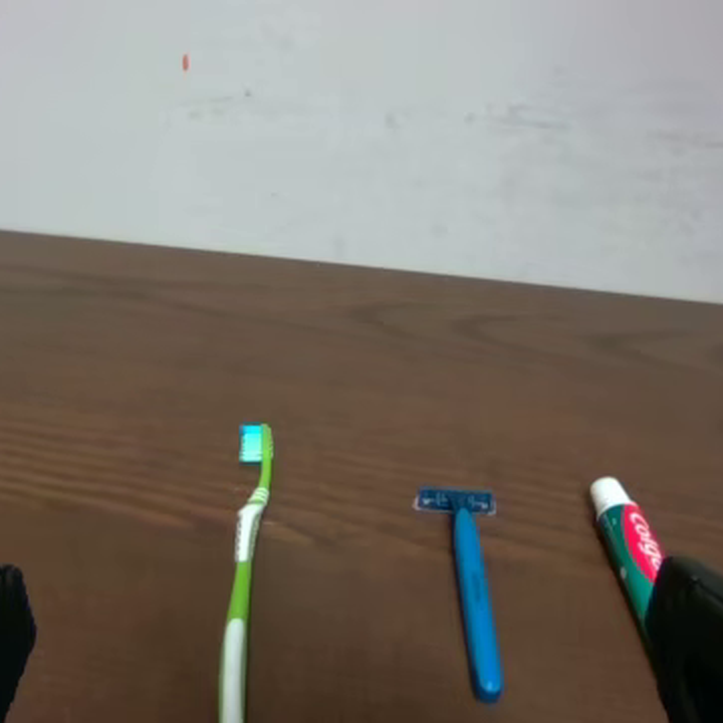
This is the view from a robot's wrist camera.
With respect to the toothpaste tube at <633, 549>, the blue razor at <464, 503> is positioned to the left in the frame.
In this photo, the way the white cap at <607, 489> must go, left or right, to reach the blue razor at <464, 503> is left.
To place the blue razor at <464, 503> at the toothbrush at <254, 432>, the robot would have to move it horizontally to the left in the image.
Looking at the image, the toothpaste tube at <633, 549> is positioned relative to the toothbrush at <254, 432> in this vertical direction: down.
